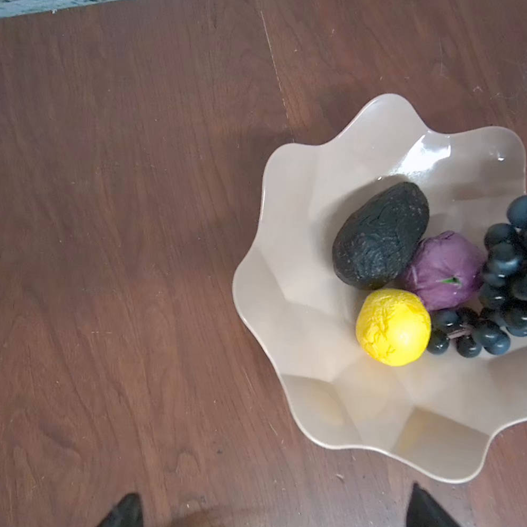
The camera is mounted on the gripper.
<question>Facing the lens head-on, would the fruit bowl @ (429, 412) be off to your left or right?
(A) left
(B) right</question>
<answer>(A) left</answer>
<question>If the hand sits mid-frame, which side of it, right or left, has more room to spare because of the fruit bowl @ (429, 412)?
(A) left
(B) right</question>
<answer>(A) left</answer>
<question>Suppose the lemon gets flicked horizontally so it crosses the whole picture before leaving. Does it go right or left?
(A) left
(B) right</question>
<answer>(A) left</answer>
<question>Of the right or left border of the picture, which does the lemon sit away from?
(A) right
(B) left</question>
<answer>(B) left</answer>
